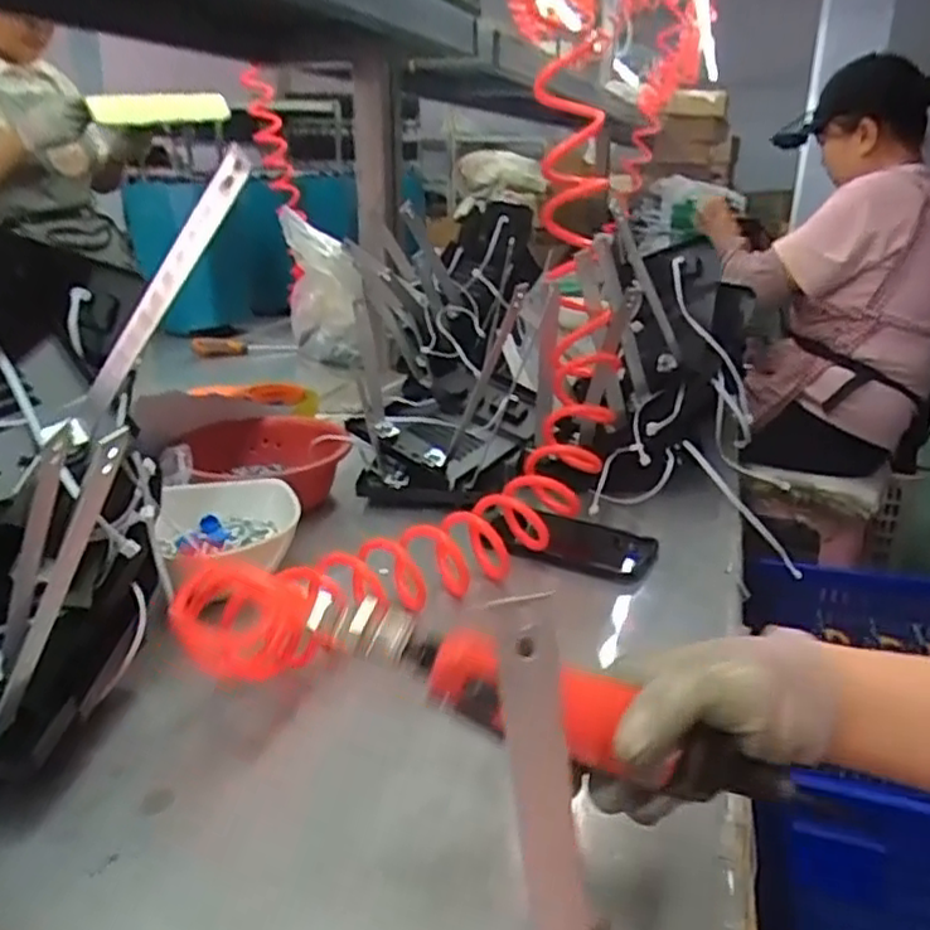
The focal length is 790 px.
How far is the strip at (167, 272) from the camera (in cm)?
44.0
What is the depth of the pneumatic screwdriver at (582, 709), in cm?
38.4
